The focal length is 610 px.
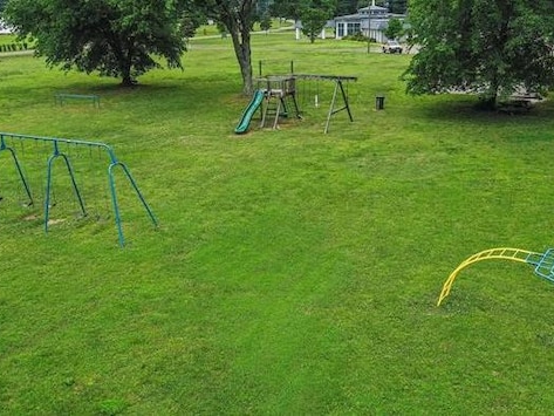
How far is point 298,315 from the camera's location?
8.45 metres

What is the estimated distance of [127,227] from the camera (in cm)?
1200

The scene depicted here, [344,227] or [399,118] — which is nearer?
[344,227]

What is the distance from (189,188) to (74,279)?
501 centimetres

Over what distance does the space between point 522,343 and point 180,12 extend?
63.4 feet

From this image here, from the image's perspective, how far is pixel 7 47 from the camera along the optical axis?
61.5 metres

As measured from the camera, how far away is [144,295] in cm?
922

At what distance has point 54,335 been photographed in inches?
323

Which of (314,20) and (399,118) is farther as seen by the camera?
(314,20)

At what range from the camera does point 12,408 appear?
679cm

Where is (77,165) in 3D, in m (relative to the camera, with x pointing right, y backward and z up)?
(-5.45, -16.78, 1.15)

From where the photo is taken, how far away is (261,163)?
53.4 feet

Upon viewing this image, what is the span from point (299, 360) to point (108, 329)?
2.72 m

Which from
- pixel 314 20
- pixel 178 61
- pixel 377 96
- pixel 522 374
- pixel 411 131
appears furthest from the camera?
pixel 314 20

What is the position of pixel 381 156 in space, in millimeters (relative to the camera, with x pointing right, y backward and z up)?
(2858, -16592, 1412)

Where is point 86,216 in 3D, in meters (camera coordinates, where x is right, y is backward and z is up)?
(-3.95, -12.70, -0.17)

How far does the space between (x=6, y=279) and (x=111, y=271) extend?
1.66 m

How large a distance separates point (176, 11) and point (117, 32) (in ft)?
21.9

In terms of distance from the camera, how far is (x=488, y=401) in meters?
6.56

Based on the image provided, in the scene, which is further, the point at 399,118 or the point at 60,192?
the point at 399,118

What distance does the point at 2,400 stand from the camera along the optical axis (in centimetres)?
692

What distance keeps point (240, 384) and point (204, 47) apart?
55988 millimetres

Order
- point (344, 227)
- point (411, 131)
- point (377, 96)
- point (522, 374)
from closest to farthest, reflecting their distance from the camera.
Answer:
point (522, 374) → point (344, 227) → point (411, 131) → point (377, 96)
